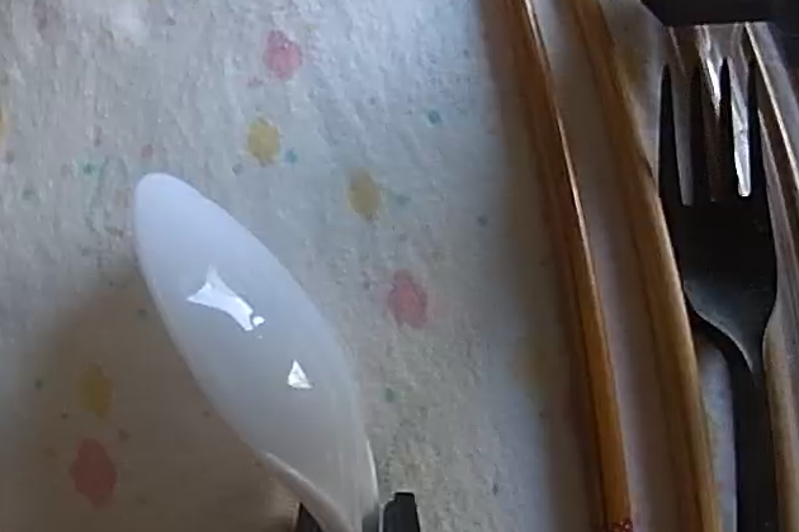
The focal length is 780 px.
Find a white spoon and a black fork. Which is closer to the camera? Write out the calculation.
White spoon: pixel (264, 352), depth ~ 12.2 cm
Black fork: pixel (722, 238), depth ~ 14.5 cm
Compare the depths: 12.2 < 14.5
Closer: white spoon
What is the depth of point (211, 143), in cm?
13.1
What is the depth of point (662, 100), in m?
0.147
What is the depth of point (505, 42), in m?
0.142
